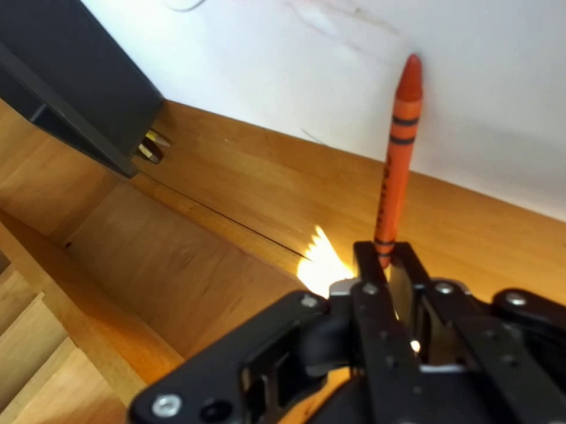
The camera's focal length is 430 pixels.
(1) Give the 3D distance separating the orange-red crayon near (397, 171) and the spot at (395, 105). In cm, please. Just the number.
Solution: 2.3
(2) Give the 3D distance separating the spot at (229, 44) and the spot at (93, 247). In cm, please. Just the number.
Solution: 53.1
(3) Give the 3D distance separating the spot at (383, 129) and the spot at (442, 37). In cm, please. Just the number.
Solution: 4.9
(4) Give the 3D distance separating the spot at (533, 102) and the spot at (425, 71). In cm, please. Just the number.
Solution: 2.8
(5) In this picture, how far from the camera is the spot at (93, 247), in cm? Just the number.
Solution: 62.5
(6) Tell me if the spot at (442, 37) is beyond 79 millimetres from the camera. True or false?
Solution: true
